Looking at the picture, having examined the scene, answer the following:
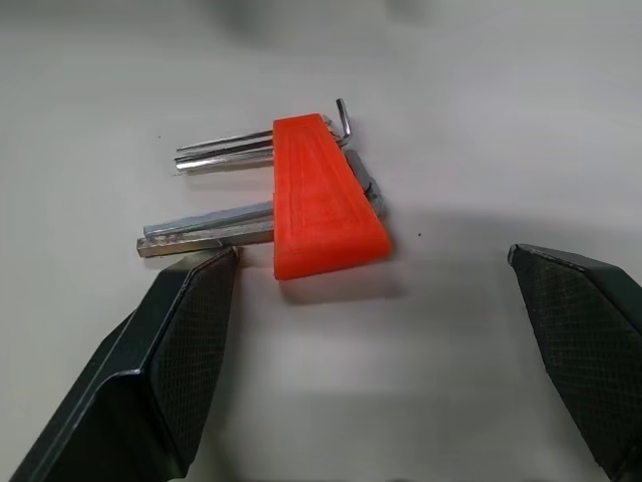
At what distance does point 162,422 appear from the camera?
0.200ft

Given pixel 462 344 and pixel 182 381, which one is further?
pixel 462 344

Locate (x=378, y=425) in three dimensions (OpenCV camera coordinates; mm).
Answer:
(14, 41, 86)

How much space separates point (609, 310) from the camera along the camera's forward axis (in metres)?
0.065

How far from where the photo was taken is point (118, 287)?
3.81 inches

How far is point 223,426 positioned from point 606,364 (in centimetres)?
7.4

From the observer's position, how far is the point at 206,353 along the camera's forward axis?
7.9 centimetres

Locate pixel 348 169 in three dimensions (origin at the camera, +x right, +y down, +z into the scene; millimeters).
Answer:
(9, -19, 106)

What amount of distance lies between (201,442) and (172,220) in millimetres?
56

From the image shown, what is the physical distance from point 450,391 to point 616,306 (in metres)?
0.040

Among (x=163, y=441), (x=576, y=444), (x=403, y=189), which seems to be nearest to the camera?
(x=163, y=441)

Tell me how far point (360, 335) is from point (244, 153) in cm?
6.3

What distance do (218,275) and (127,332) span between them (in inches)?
1.12

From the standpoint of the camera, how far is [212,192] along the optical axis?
11.3 cm

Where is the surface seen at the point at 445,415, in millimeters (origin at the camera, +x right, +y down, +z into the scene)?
(29, 39, 88)

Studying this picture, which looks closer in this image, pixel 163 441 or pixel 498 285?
pixel 163 441

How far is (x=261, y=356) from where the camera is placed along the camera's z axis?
0.304ft

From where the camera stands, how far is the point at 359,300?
101 mm

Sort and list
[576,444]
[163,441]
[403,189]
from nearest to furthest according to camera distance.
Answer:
[163,441] → [576,444] → [403,189]

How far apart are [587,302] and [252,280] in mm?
72

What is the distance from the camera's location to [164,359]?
6.1 centimetres

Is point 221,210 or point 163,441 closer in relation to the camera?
point 163,441

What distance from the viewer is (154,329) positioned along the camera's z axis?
2.45 inches
